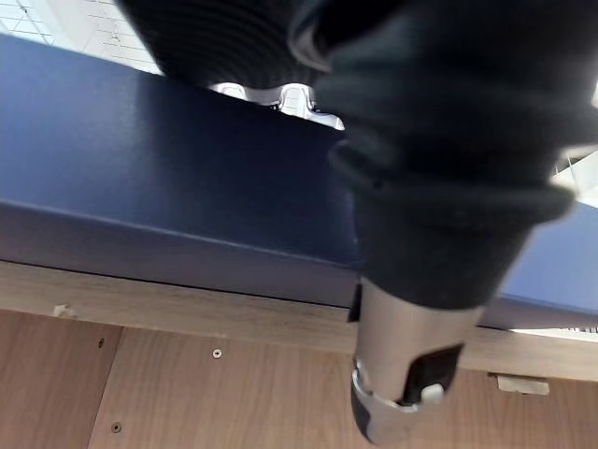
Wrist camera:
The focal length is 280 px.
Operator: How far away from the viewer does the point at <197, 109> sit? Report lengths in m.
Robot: 0.074
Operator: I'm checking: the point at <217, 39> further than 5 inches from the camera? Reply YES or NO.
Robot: NO
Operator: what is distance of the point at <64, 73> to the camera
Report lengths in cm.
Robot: 6.7
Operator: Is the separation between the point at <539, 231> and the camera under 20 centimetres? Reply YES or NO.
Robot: YES
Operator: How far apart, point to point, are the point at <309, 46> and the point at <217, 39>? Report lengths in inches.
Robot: 0.8
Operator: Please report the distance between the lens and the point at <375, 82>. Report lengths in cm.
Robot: 5.0
